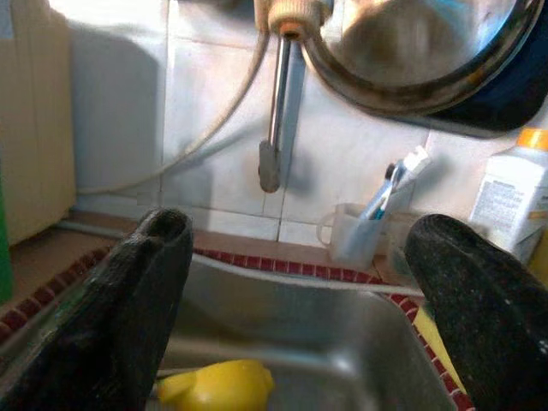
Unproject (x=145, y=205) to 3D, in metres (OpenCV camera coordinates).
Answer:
(-0.202, 0.002, 0.528)

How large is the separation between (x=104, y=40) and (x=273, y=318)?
1.461ft

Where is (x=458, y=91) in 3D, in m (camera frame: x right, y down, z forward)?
(0.215, -0.134, 0.410)

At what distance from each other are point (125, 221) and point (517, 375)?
53.2cm

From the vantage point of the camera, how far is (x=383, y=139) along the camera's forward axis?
0.493 m

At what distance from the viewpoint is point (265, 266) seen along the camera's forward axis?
46.8 cm

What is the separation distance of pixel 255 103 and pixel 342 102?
12.0cm

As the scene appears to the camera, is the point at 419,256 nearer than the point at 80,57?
Yes

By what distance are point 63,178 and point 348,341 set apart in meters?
0.444

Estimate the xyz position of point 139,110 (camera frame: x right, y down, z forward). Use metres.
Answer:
(-0.196, -0.132, 0.487)

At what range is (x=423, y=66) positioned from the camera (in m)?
0.386

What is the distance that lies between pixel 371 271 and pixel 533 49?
0.335 metres

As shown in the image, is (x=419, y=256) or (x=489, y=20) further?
(x=489, y=20)

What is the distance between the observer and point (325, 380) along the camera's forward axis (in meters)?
0.475

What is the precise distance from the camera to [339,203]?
523 mm

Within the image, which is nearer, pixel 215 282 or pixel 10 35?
pixel 10 35

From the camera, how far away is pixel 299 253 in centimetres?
51.4

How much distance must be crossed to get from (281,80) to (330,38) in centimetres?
7.9

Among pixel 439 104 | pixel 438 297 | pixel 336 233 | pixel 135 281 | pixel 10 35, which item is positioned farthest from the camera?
pixel 336 233

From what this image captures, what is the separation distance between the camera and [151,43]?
0.463 m

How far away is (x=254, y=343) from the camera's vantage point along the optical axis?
0.493 m

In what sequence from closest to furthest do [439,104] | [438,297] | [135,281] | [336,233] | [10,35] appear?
[135,281]
[438,297]
[10,35]
[439,104]
[336,233]

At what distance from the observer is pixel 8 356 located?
0.286 meters
